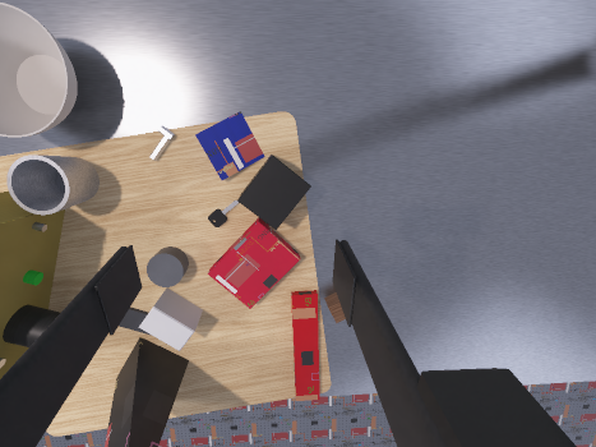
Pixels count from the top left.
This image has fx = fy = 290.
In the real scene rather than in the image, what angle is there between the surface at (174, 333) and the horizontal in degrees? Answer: 0
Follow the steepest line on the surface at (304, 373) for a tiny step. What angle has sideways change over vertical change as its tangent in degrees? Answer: 90
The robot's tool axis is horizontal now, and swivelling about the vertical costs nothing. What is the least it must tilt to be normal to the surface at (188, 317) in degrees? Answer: 0
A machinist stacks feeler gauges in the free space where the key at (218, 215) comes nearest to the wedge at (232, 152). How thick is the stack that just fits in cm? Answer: 2.7
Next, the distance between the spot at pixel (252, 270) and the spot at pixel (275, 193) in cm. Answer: 10.4
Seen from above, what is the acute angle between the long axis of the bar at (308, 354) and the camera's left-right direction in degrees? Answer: 88
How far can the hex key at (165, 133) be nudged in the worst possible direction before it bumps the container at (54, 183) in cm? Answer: 6.4
